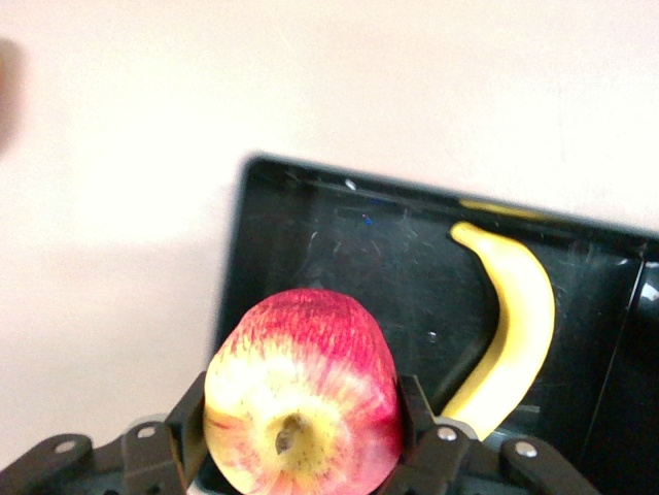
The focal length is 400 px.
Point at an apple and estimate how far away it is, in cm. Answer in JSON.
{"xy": [303, 407], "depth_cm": 11.9}
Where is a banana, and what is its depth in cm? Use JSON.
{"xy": [520, 330], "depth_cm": 30.1}
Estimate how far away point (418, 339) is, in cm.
35.1
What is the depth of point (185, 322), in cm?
37.8
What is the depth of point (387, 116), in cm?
33.3
